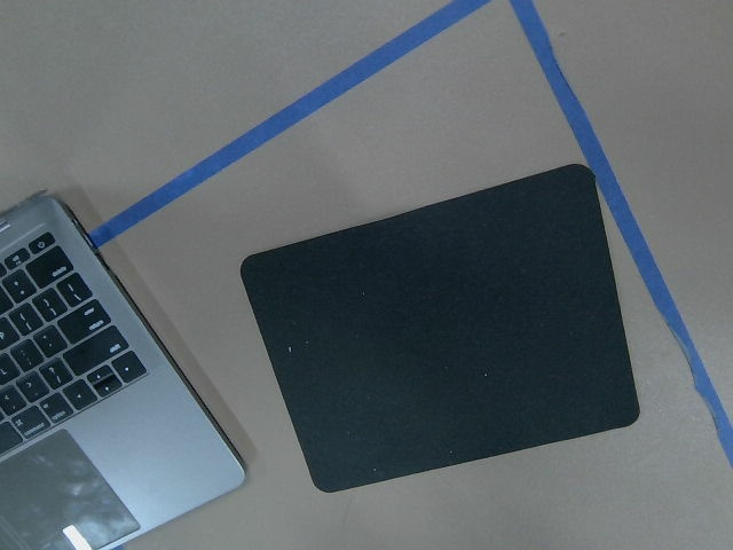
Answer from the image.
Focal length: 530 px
Operator: Need depth of the black mat at (447, 327) from the camera. A rough figure will do. Tell me briefly.
Robot: Roughly 31 cm from the viewpoint.
Operator: Give an estimate of the distance between the laptop at (80, 401) and the spot at (375, 446). A rough figure will do. Tell me briefly.
Robot: ~19 cm
Operator: In this picture, how far from the camera is the spot at (436, 189)? A rough figure will do. Tell me briefly.
Robot: Close to 29 cm.
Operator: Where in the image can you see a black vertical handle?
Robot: I can't tell, because I don't see any black vertical handle.
